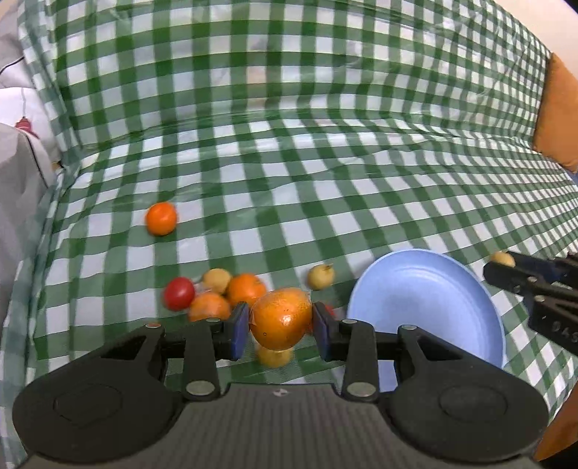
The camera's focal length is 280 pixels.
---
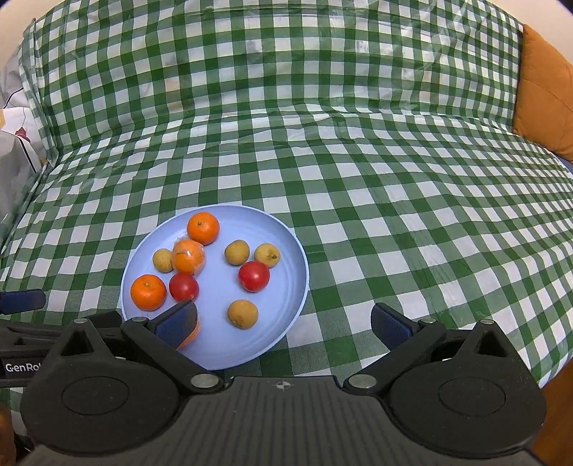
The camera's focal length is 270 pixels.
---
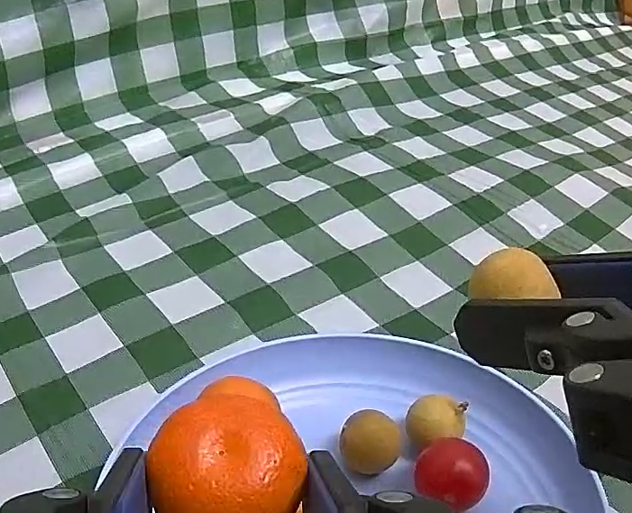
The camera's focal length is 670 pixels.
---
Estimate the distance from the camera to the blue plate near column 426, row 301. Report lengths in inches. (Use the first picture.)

11 in

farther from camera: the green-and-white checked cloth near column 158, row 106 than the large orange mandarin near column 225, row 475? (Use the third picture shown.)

Yes

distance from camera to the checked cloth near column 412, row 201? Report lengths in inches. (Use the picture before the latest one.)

14 in

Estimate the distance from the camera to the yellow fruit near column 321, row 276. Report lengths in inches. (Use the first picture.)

11 in

